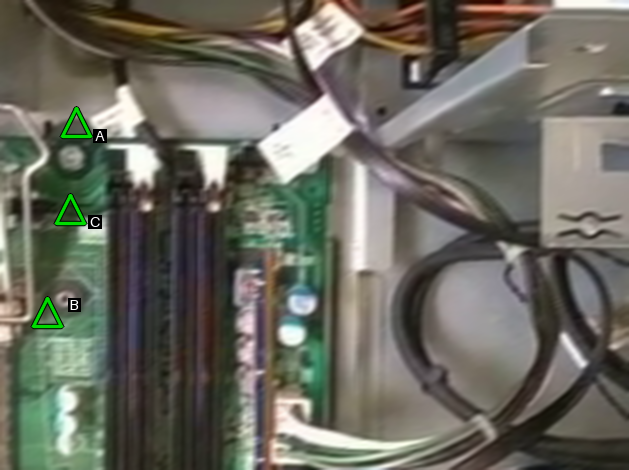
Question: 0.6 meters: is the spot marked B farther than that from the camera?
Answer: no

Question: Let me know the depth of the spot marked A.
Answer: ~0.285 meters

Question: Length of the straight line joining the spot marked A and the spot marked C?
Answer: ~0.030 meters

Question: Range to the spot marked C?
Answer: ~0.275 meters

